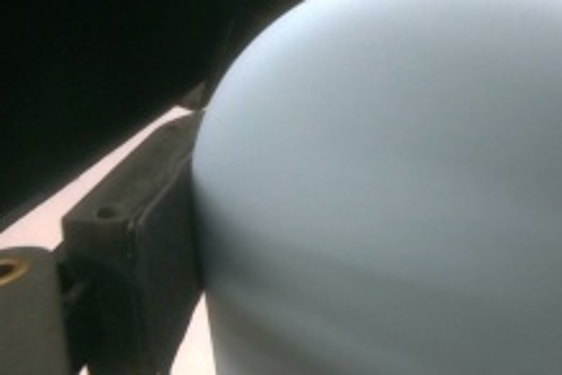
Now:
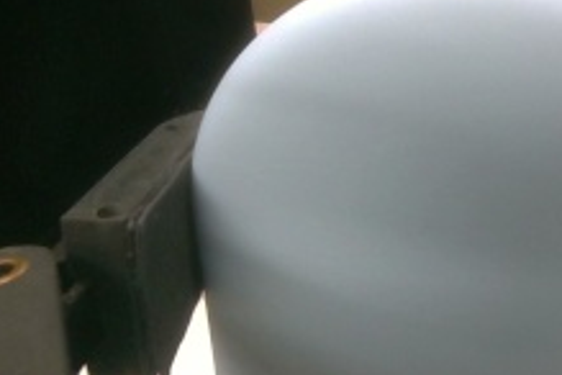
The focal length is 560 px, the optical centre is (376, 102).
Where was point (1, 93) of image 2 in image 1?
out of view
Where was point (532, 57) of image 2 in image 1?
moved
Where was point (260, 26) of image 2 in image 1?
out of view
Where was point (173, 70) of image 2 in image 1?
out of view
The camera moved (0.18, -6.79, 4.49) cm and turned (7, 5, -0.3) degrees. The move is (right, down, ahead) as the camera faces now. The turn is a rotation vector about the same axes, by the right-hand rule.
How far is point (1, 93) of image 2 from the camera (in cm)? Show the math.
Same point in image 1: out of view, so can't triangulate
Depth by eye: about 115.6 cm
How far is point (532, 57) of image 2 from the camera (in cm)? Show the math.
Same point in image 1: it moved, so can't triangulate
Depth by eye: about 7.1 cm
